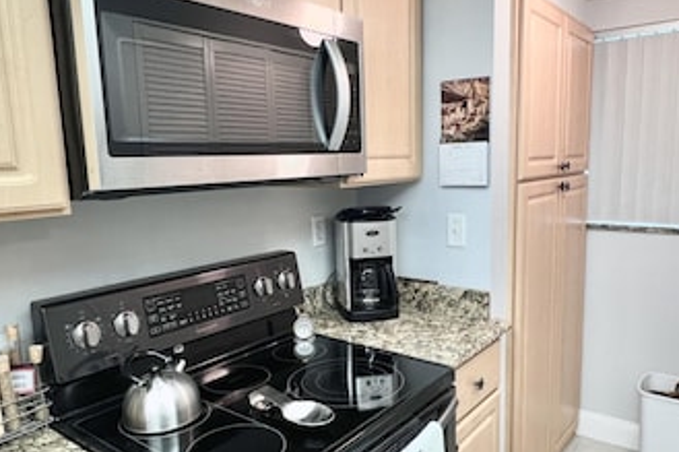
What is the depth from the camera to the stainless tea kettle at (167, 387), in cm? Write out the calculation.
Edges: (155, 350), (155, 436)
True size across the view ≈ 18.6 cm
Size in the image = 436 - 350 = 86 px
Focal length ≈ 550 px
Depth = focal length × true size / size in the image = 550 × 18.6 / 86 = 119.0 cm
